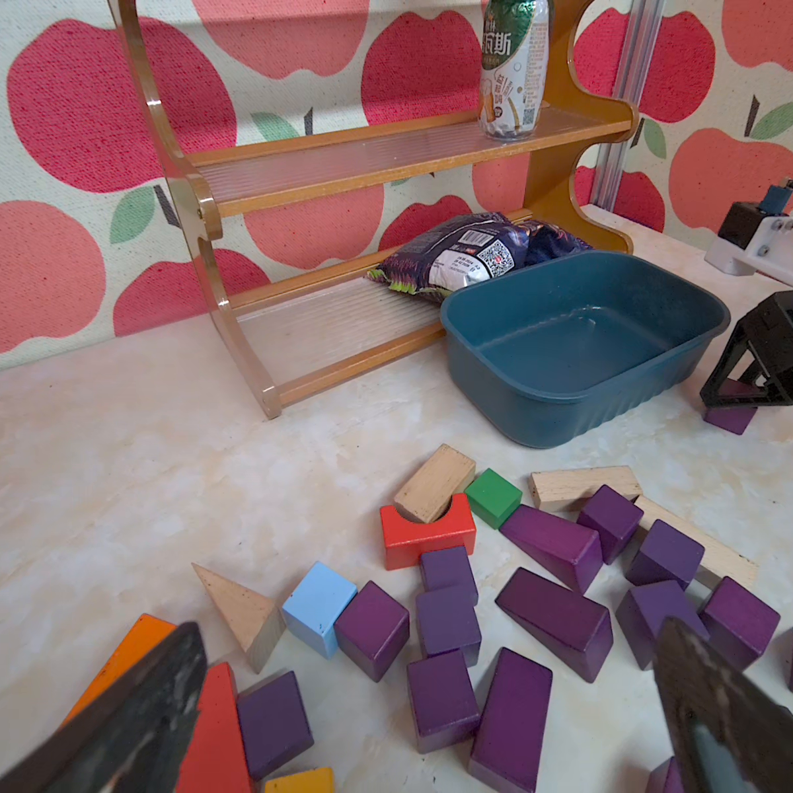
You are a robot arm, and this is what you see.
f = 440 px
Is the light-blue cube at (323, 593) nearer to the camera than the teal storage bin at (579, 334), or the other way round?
The light-blue cube
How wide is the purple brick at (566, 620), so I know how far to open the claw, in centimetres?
3.2 cm
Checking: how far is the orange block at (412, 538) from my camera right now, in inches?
10.7 in
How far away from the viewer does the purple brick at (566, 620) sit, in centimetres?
24.4 cm
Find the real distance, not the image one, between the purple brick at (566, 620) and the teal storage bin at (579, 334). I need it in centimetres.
29.3 cm
